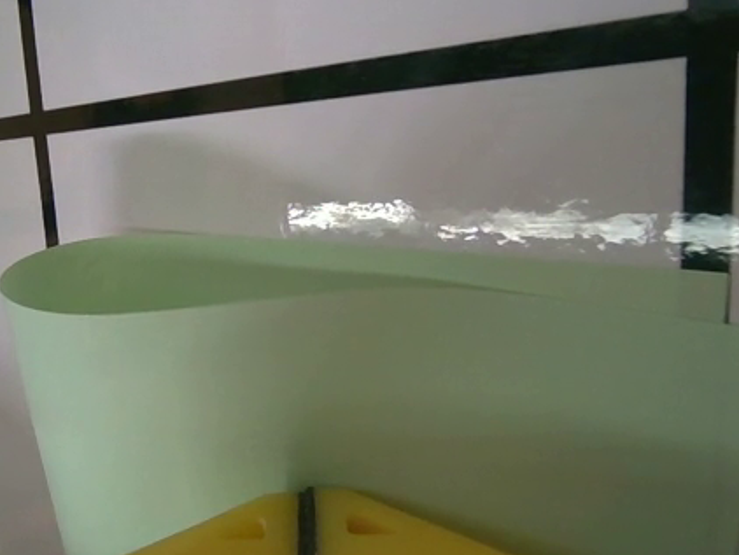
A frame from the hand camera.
The straight-line distance between the sheet at pixel column 400, row 372 and point column 366, row 174 is 2.4 cm.
Measured in 3D, the distance from point column 95, row 529 to point column 468, row 529 is 7.4 cm.
In this image, the depth of the sheet at pixel column 400, row 372 is roughly 8.3 cm.
Of point column 610, row 51 and point column 291, row 331, the one farther from the camera is point column 291, row 331.
Relative to the camera, point column 468, row 529 sits at a depth of 8.3 cm.
Weighing point column 261, row 480 against point column 727, row 407 for camera distance, the nearer is point column 727, row 407.
For point column 95, row 529 versus point column 366, row 174, closer to the camera is point column 366, row 174.
